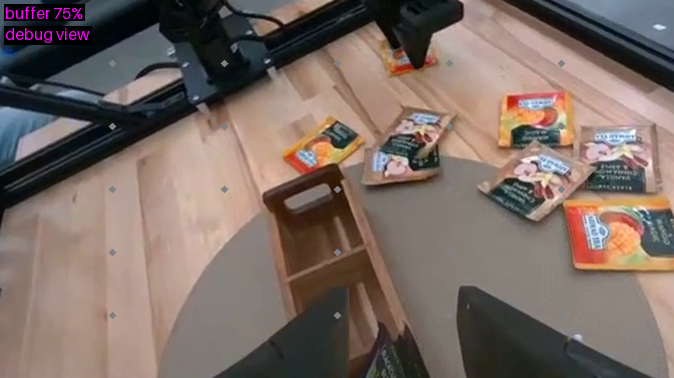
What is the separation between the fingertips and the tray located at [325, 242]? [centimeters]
Roughly 28.0 centimeters.

